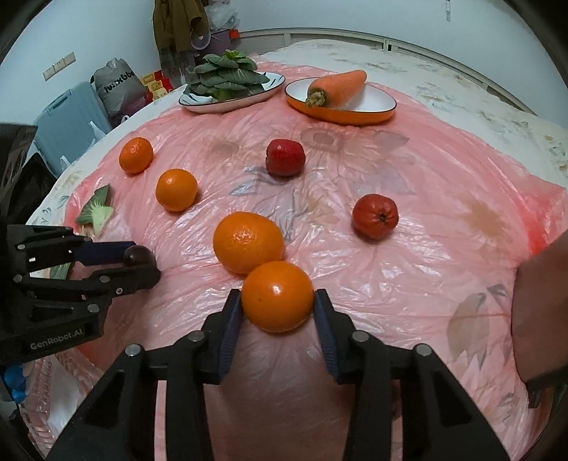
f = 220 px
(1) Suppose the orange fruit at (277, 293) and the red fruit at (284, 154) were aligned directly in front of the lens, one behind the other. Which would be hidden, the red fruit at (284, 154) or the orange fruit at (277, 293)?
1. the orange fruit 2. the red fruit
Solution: 2. the red fruit
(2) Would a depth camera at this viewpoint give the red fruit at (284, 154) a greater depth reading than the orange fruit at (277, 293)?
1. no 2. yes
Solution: 2. yes
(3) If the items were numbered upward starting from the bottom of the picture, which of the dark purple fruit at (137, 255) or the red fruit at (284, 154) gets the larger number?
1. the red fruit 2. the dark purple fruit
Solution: 1. the red fruit
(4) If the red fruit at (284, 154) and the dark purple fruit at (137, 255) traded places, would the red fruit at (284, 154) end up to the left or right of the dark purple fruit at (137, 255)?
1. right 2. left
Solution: 2. left
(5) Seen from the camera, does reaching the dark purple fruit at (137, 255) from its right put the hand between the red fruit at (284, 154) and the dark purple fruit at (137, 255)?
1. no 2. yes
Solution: 2. yes
